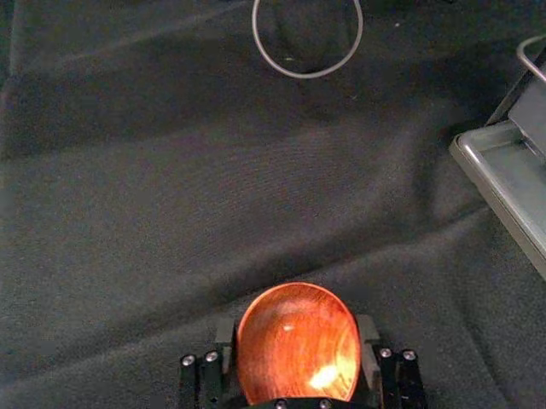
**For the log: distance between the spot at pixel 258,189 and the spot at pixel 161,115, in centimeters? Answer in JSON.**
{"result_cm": 11.4}

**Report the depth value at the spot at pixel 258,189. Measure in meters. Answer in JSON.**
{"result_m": 0.247}

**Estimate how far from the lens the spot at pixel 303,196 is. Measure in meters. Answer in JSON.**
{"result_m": 0.244}

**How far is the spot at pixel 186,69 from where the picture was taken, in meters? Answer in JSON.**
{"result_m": 0.314}

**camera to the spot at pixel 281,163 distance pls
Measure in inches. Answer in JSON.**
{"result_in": 10.2}

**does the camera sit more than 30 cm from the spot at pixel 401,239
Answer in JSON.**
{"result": false}

